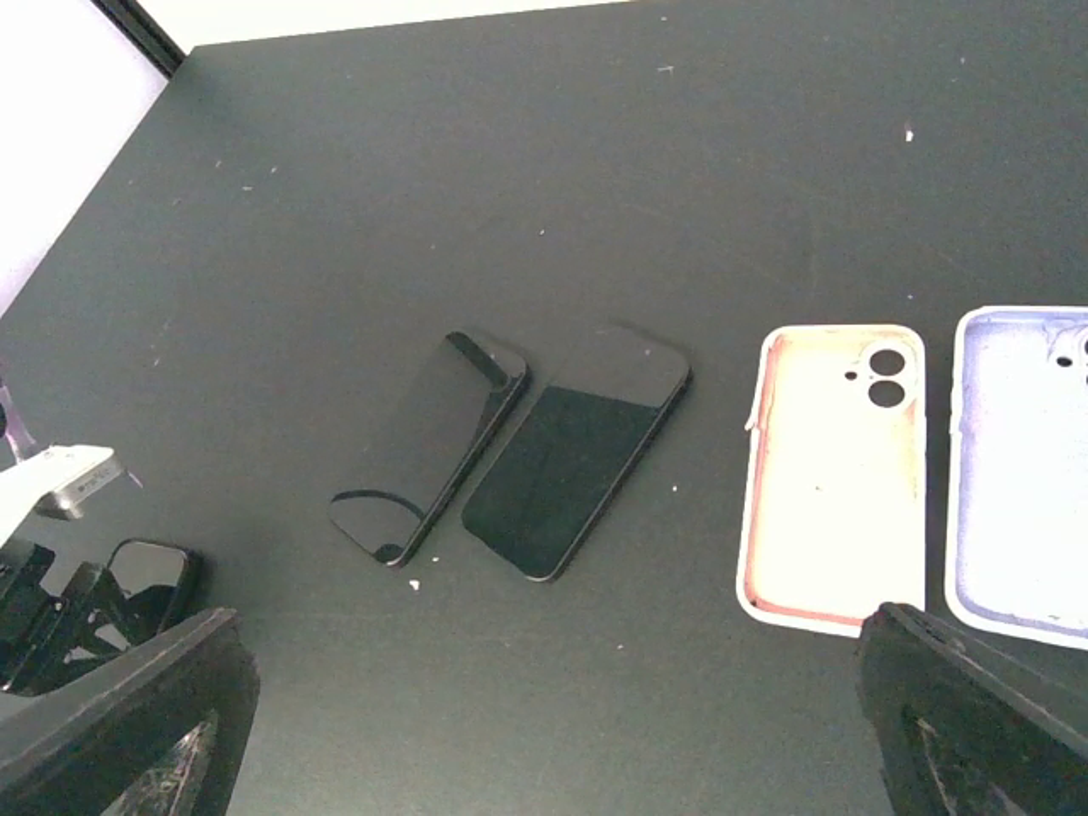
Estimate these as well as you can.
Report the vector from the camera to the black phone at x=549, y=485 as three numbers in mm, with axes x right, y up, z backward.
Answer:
(7, -41, -364)
